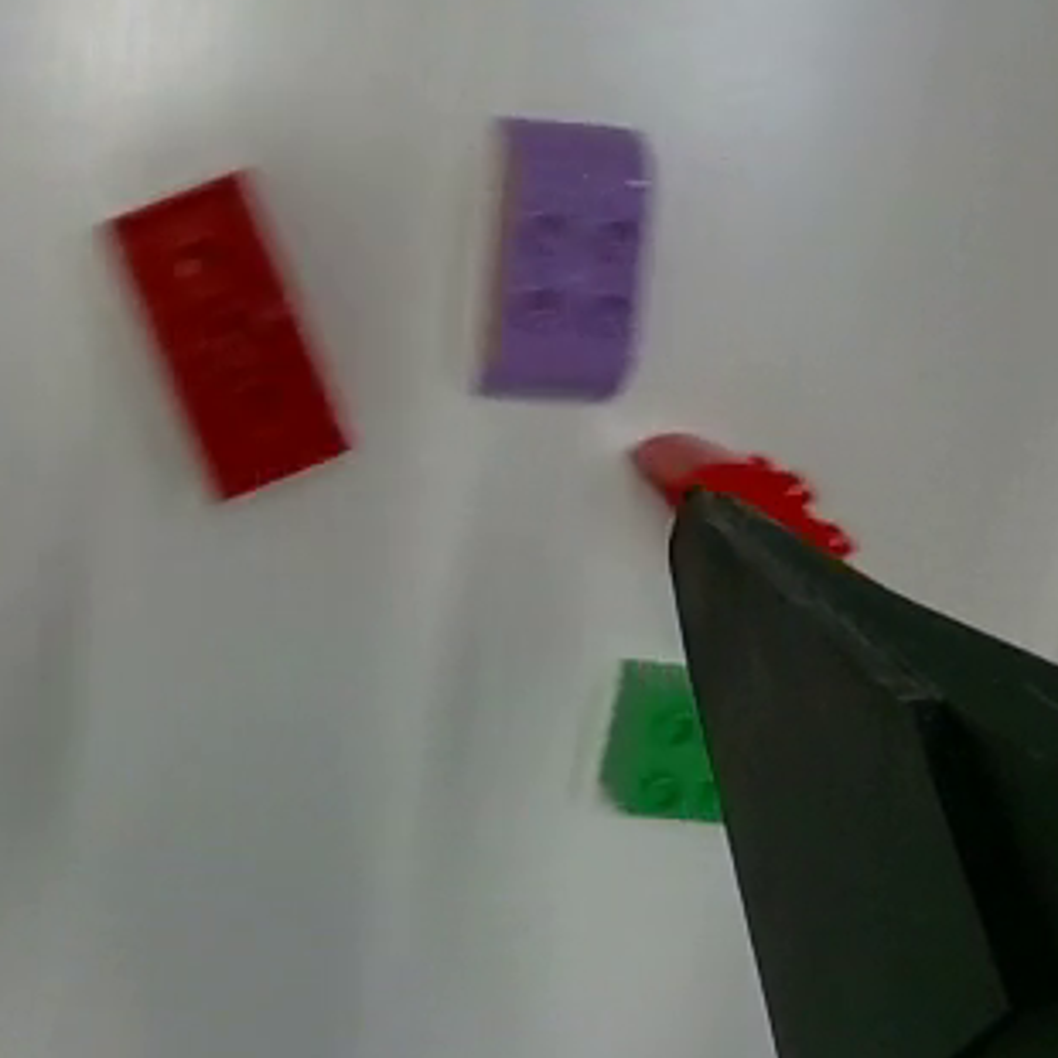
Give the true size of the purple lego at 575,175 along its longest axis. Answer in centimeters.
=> 5.9 cm
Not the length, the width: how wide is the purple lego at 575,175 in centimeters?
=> 3.1 cm
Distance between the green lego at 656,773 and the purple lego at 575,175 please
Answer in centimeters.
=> 13.9 cm
